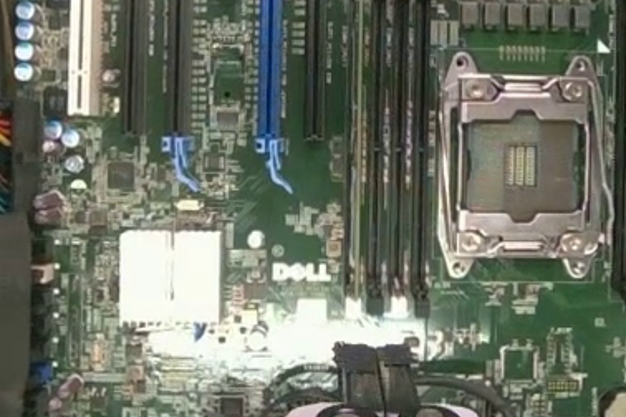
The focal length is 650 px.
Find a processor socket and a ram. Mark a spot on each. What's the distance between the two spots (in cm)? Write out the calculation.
Processor socket: pixel (520, 158), depth: about 30.5 cm
Ram: pixel (360, 134), depth: about 30.3 cm
Difference across the image: about 7.6 cm
Depth difference = 30.5 - 30.3 = 0.2 cm
Straight-line distance = sqrt(difference across the image^2 + depth difference^2) = sqrt(7.6^2 + 0.2^2) = 7.6 cm
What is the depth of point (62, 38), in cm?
30.0
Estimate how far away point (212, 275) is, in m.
0.294
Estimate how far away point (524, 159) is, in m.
0.305
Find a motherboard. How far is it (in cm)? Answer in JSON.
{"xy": [560, 381], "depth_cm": 30.8}
